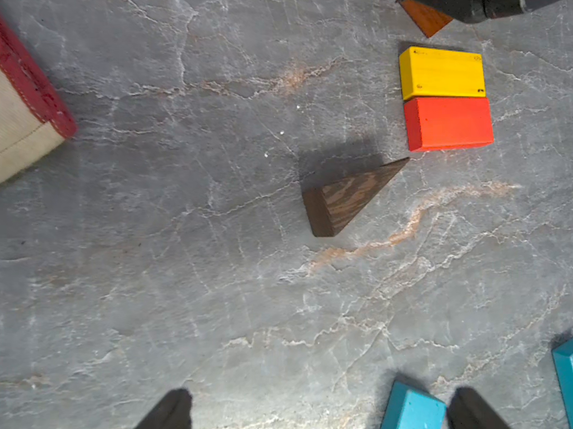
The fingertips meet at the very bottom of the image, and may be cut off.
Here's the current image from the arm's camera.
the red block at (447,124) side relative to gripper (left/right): Right
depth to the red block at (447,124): 0.241 m
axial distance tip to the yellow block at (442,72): 0.189 m
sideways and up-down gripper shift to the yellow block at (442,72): Right by 0.084 m / up by 0.046 m
